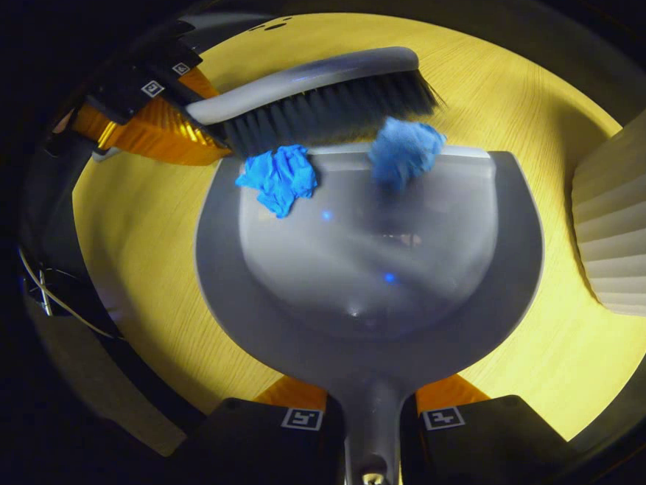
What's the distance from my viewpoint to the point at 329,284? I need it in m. 0.15
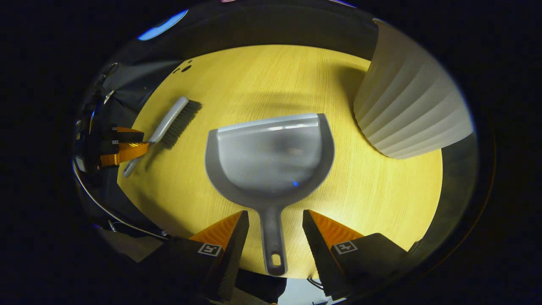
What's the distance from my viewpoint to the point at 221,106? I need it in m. 0.24
